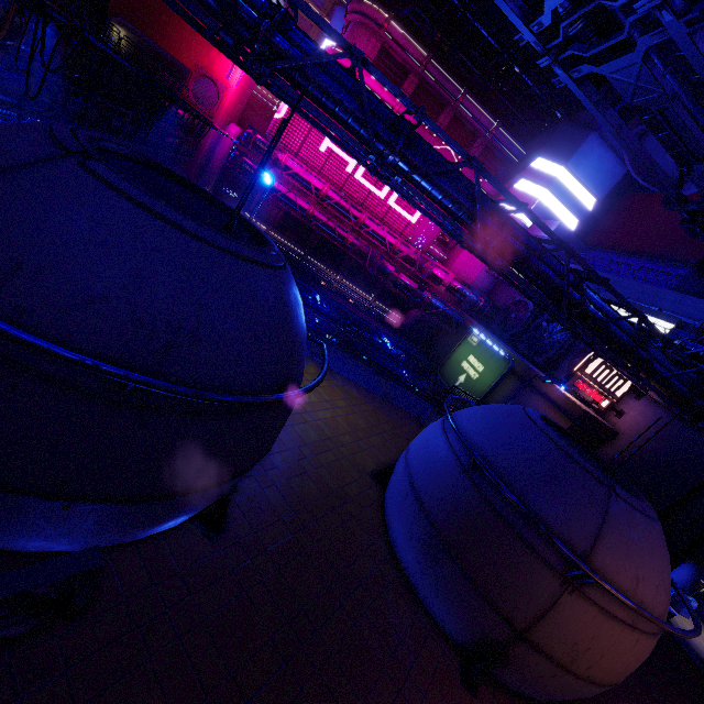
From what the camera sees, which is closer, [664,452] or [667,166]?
[664,452]

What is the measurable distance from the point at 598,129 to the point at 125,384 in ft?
157

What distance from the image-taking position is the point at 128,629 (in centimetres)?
512

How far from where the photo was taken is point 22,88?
17734 millimetres

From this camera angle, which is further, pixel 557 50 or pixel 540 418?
pixel 540 418

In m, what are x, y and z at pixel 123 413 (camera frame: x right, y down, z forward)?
(-2.79, 0.75, 4.30)

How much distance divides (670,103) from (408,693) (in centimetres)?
1148

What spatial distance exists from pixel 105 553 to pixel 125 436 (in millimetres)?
2841

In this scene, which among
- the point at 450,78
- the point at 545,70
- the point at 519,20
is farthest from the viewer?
the point at 545,70

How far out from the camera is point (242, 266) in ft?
17.9

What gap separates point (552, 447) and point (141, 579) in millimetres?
9146

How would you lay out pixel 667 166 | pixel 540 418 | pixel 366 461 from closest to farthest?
pixel 540 418 → pixel 366 461 → pixel 667 166

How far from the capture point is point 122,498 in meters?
4.75

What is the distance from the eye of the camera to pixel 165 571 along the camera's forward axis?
19.8 ft

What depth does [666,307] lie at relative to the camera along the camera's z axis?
23.3m

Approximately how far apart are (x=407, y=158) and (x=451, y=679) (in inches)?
560

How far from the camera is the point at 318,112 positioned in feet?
36.4

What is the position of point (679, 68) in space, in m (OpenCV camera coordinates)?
(5.22, -4.52, 5.61)

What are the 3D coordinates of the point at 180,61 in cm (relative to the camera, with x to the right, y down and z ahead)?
(-1953, -3322, 4019)

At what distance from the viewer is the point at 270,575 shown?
708cm

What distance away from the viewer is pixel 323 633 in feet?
22.3

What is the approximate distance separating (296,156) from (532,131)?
104 ft

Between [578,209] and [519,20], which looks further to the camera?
[578,209]
